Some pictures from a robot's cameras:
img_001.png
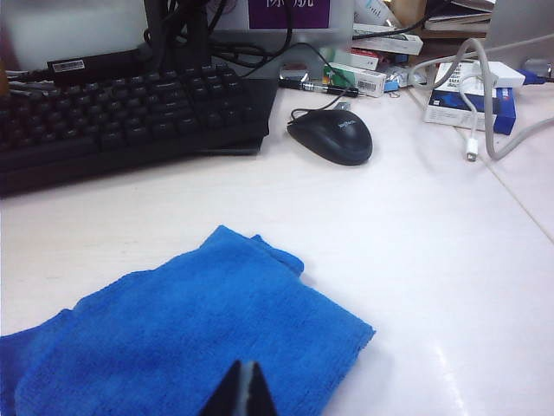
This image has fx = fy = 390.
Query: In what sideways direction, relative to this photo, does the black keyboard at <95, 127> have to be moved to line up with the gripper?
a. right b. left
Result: a
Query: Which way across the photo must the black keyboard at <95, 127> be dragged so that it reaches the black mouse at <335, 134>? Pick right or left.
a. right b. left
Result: a
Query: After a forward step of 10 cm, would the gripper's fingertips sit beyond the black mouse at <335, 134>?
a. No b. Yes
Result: a
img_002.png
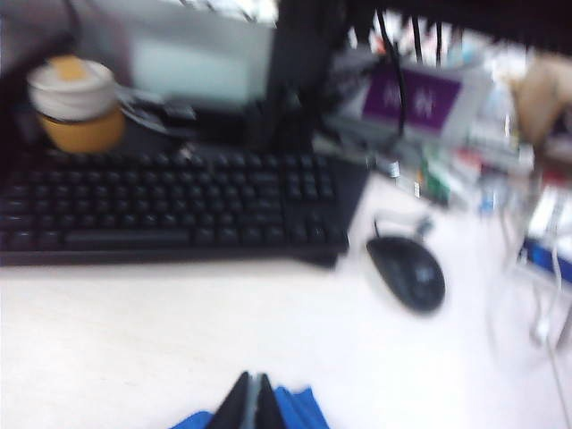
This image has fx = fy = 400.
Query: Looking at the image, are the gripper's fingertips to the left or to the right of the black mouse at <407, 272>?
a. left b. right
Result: a
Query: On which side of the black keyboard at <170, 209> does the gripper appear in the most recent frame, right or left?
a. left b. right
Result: b
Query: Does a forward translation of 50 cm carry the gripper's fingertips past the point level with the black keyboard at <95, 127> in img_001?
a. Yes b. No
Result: a
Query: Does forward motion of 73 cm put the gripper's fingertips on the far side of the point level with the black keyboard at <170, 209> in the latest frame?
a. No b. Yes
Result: b
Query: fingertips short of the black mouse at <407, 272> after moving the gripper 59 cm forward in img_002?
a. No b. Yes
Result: a
